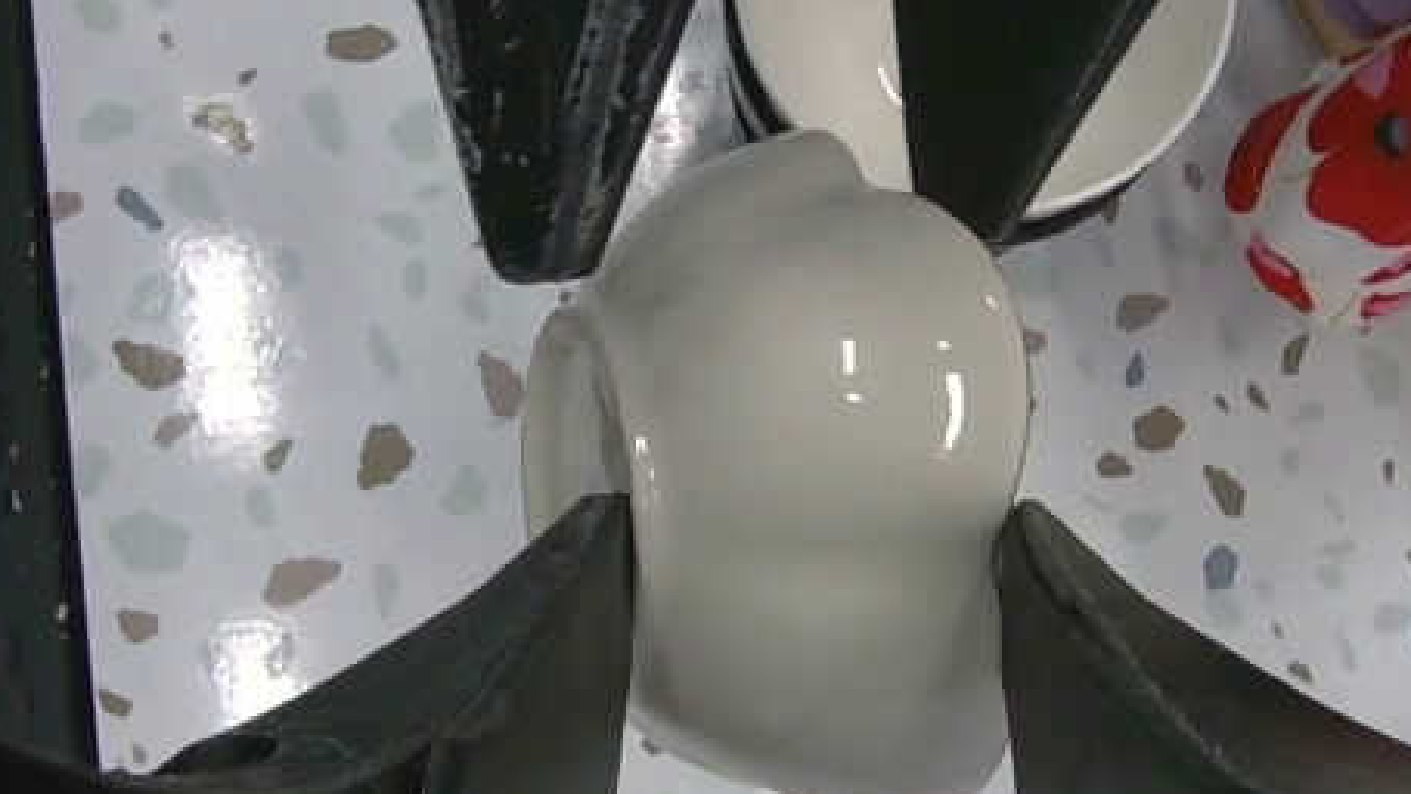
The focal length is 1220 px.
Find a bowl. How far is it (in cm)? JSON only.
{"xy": [807, 463], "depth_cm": 13.7}
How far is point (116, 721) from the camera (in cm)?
31.8
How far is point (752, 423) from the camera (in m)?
0.14
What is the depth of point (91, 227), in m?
0.34
